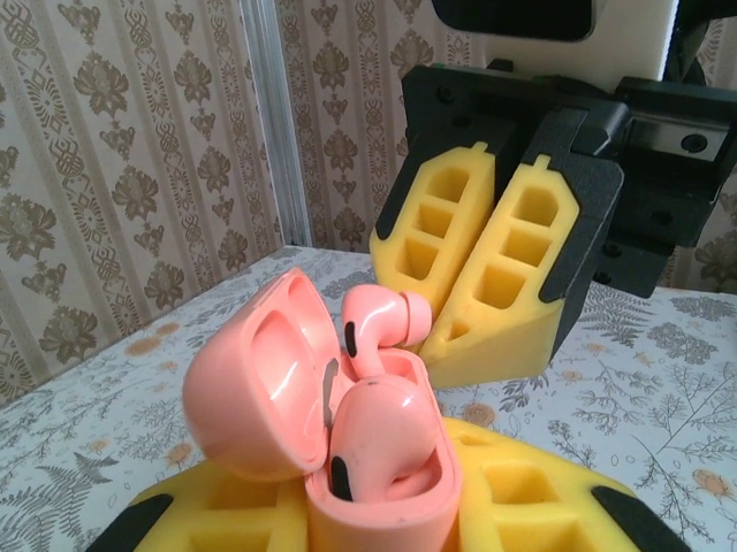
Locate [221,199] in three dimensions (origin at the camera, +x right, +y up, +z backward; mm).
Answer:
(-245, 126, -728)

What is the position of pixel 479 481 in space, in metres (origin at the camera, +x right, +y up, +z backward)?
(0.015, -0.029, -0.063)

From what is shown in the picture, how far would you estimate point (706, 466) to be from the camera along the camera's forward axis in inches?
12.48

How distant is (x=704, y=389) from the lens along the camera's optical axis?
0.387 m

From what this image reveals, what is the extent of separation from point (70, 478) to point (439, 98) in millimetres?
408

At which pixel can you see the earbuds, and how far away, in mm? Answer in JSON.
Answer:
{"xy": [387, 443], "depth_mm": 59}

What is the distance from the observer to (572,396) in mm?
395

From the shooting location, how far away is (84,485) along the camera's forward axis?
353mm

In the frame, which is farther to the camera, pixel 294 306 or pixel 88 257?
pixel 88 257

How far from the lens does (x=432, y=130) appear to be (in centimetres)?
13.5

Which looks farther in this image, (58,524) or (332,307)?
(332,307)

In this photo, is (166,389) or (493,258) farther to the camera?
(166,389)

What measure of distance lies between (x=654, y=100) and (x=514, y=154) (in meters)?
0.039

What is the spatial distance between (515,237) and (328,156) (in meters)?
0.713

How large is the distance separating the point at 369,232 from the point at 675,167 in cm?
69.3

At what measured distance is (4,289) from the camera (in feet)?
1.566

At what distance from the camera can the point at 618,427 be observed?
1.171ft

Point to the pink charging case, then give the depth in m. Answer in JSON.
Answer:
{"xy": [247, 391], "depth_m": 0.051}

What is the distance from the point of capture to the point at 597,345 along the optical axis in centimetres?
45.9
